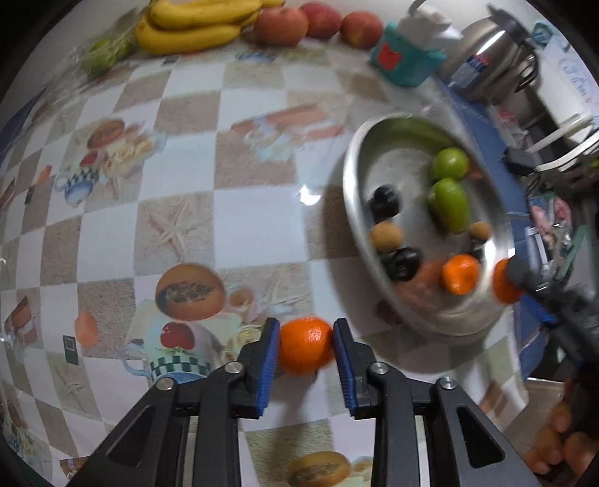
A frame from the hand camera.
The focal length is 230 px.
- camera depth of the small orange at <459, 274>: 7 inches
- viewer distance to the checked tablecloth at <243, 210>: 6 inches
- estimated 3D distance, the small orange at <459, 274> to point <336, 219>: 5 inches
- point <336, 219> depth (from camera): 7 inches
